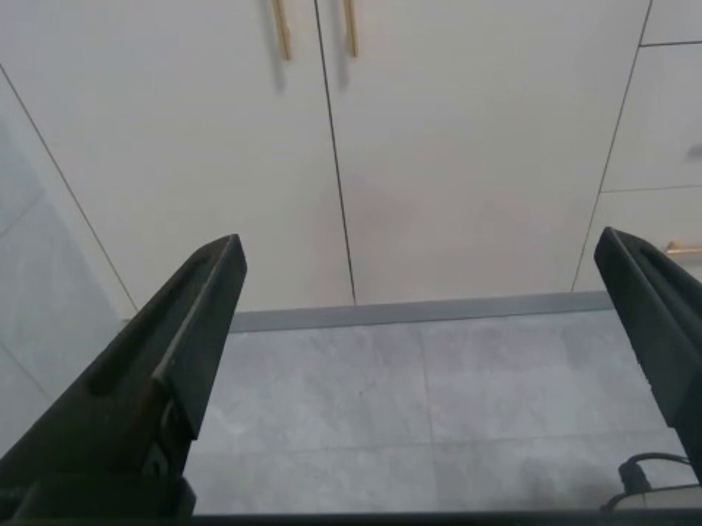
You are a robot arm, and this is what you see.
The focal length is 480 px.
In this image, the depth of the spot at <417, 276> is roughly 0.852 m.
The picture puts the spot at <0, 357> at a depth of 0.633 m.
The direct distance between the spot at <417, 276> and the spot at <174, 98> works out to 0.476 m.
